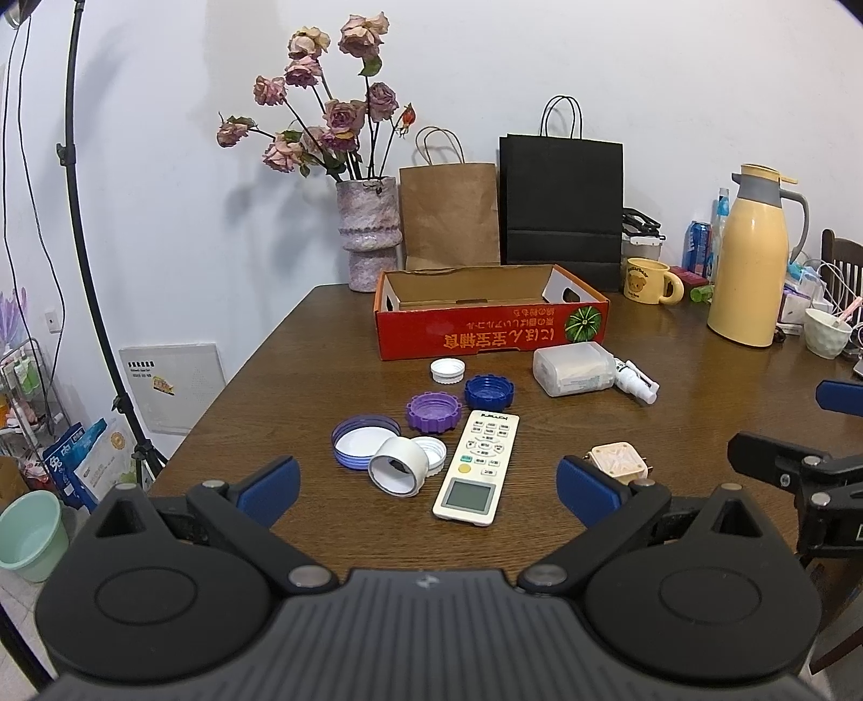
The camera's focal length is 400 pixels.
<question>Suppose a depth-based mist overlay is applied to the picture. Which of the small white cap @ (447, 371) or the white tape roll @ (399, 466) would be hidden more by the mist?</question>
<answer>the small white cap</answer>
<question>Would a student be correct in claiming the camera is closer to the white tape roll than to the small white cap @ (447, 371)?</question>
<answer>yes</answer>
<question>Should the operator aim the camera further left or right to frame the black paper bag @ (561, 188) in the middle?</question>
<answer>right</answer>
